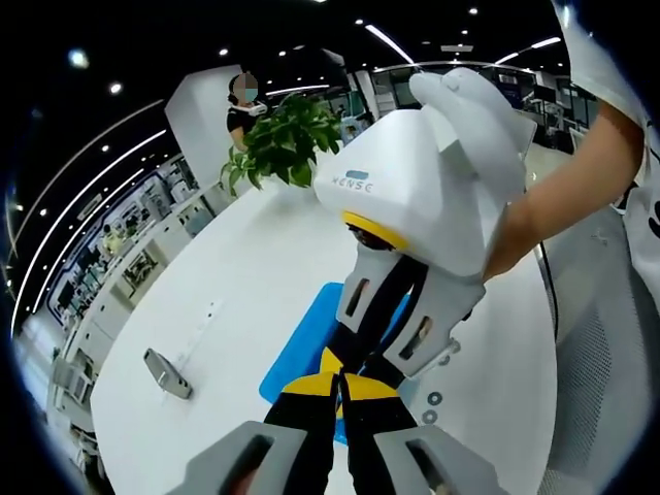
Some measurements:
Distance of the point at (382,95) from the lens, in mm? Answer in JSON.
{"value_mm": 4157}
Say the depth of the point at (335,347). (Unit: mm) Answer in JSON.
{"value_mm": 138}
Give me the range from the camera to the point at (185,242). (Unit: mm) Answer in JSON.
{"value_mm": 2121}
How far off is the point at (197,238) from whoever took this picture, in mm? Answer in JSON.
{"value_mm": 801}
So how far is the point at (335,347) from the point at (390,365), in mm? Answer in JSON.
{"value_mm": 41}
